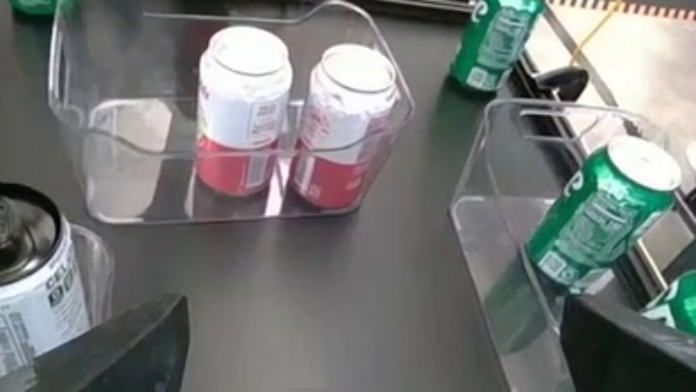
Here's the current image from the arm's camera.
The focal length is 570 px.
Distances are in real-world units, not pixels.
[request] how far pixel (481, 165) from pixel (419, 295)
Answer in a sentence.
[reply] The distance of pixel (481, 165) from pixel (419, 295) is about 18.1cm.
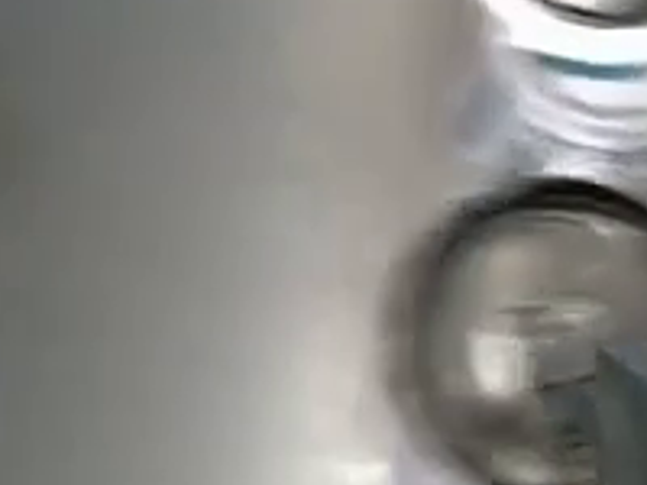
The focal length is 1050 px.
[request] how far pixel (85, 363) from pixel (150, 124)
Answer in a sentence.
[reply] The distance of pixel (85, 363) from pixel (150, 124) is about 8.9cm.
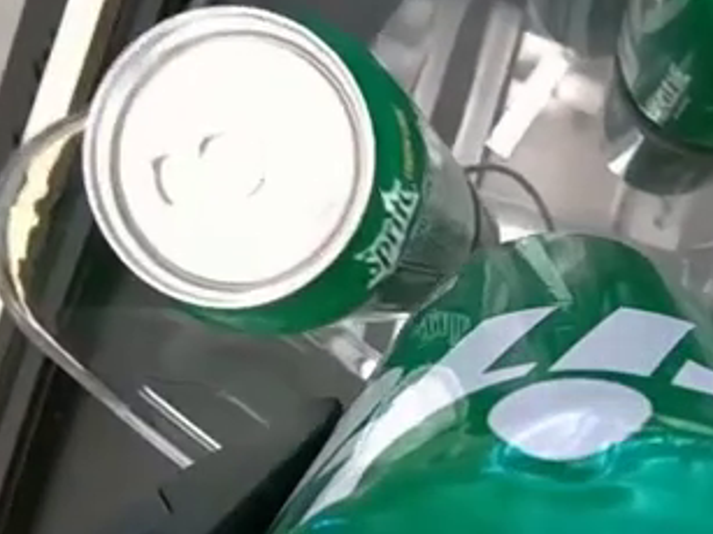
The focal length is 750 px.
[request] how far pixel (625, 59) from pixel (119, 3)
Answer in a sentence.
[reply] The distance of pixel (625, 59) from pixel (119, 3) is about 17.5cm.
